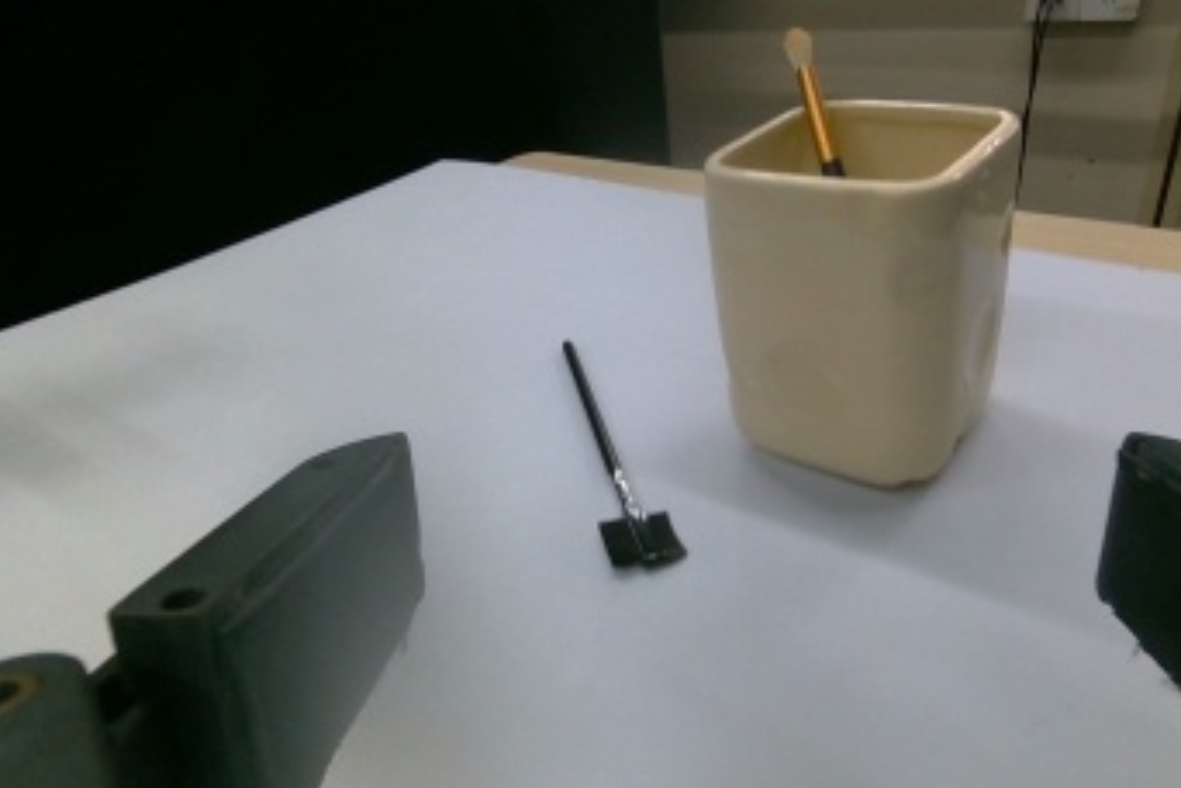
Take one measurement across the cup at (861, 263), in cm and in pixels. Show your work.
Physical size ~ 13.4 cm
Edge pixels: (861, 101), (861, 478)
Size in the image = 478 - 101 = 377 px
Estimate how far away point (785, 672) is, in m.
0.207
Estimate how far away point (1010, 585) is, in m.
0.221
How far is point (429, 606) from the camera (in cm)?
24.5
